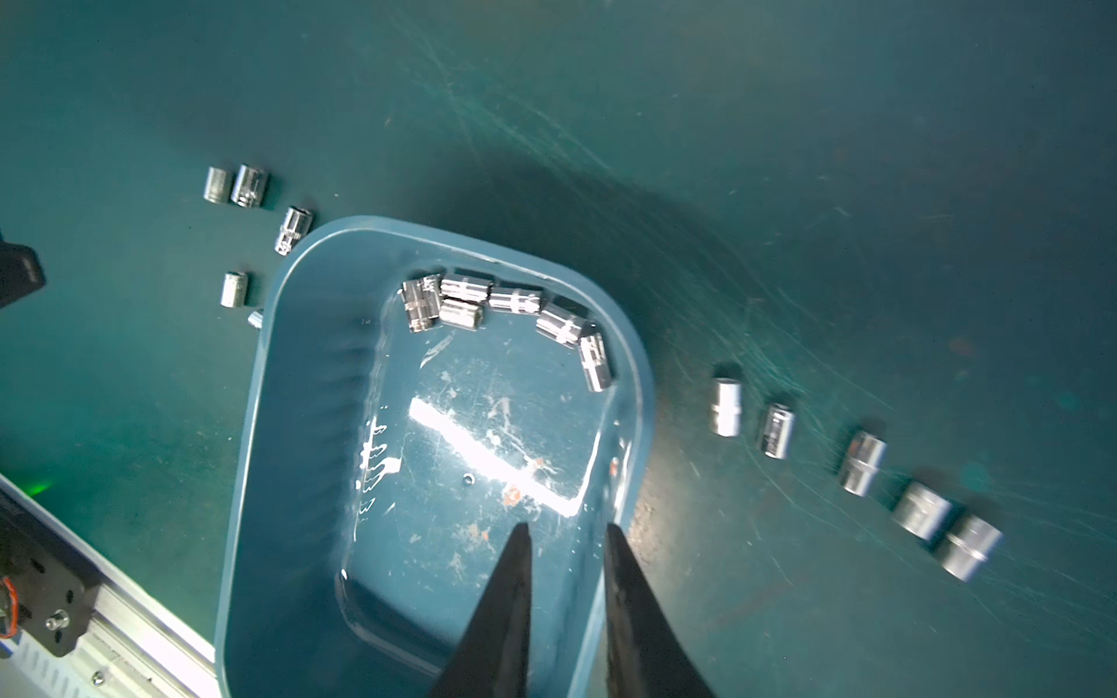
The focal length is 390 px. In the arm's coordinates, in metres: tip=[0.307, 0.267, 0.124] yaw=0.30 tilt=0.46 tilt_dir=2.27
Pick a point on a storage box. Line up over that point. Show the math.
Storage box: pixel (302, 422)
Going straight down, the gripper lands at: (598, 437)
Gap right in the picture ≈ -0.138 m
Gap up in the picture ≈ 0.009 m
Picture right, in the arm's axes = (cos(yaw), sin(yaw)) = (cos(0.30), sin(0.30)) = (0.955, 0.296)
Picture up, in the arm's axes = (-sin(yaw), cos(yaw)) = (-0.296, 0.955)
Move = gap right × picture right + gap up × picture up = -0.138 × (0.955, 0.296) + 0.009 × (-0.296, 0.955) = (-0.134, -0.032) m
Goal = tip + move = (0.307, 0.267) + (-0.134, -0.032) = (0.173, 0.235) m
Length of the move = √((-0.134)² + (-0.032)²) = 0.138 m
Lined up before moving (within 0.02 m)? 0.138 ≥ 0.02, so no
